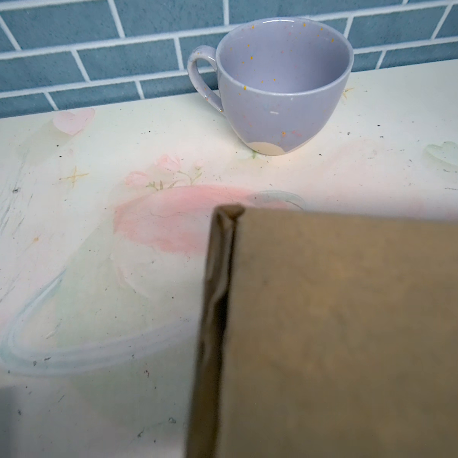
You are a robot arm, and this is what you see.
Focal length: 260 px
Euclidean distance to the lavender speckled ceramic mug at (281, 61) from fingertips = 11.9 in
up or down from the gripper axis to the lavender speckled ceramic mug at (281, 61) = up
